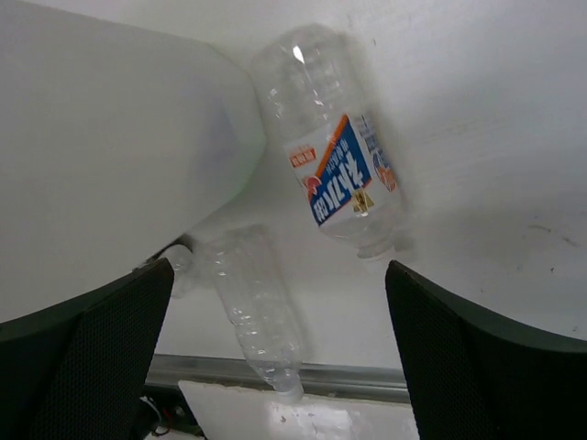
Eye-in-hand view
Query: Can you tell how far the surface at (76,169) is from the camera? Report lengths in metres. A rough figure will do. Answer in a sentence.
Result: The camera sees the surface at (76,169) at a depth of 0.17 m.
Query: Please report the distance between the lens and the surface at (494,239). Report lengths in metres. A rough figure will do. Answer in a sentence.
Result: Relative to the camera, the surface at (494,239) sits at a depth of 0.29 m.
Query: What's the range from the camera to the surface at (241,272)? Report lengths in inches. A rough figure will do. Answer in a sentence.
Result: Measured from the camera, the surface at (241,272) is 16 in away.
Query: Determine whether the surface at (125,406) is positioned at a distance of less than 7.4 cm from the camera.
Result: No
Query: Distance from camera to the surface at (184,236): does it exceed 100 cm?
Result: No
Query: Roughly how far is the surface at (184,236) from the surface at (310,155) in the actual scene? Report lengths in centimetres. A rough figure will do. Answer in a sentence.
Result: The estimated distance from the surface at (310,155) to the surface at (184,236) is 25 cm.
